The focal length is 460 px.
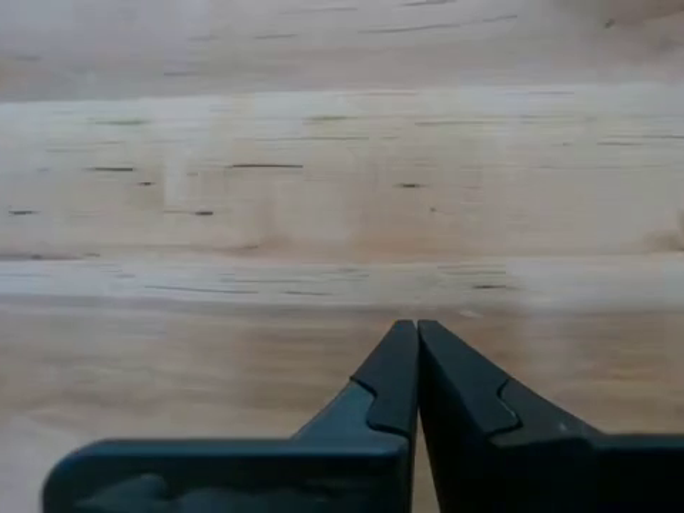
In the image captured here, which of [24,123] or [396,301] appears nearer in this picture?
[396,301]

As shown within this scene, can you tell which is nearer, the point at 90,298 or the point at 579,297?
the point at 579,297

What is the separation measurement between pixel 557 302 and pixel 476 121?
51 millimetres

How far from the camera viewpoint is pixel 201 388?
0.420 ft

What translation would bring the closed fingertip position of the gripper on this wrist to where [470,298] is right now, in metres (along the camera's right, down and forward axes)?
(0.014, -0.008, 0.008)

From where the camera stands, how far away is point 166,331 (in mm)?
131

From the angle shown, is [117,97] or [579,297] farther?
[117,97]

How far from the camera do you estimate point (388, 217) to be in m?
0.12

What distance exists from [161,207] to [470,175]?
8.5 cm

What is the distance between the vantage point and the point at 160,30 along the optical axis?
0.444 ft

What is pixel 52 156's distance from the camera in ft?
0.46

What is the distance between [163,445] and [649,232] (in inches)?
4.66

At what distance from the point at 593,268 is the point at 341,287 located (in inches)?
2.54

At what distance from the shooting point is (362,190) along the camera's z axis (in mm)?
123

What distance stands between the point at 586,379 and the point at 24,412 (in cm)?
15.3

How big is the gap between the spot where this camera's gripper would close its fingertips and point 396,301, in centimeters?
1.4

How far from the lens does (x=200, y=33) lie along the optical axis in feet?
0.44

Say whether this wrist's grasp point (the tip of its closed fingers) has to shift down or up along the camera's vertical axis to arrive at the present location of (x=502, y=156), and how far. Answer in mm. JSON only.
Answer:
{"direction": "up", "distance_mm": 45}

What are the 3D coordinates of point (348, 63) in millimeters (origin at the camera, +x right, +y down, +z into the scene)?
(2, -52, 125)

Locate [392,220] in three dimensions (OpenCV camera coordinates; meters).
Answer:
(0.014, -0.010, 0.121)

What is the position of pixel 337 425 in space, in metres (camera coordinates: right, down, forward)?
(-0.001, 0.022, 0.059)

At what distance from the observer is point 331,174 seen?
0.12m

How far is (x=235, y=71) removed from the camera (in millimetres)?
131

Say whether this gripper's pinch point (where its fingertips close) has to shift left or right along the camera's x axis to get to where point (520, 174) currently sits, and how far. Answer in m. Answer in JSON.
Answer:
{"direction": "right", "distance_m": 0.027}

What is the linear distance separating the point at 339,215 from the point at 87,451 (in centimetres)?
9.3
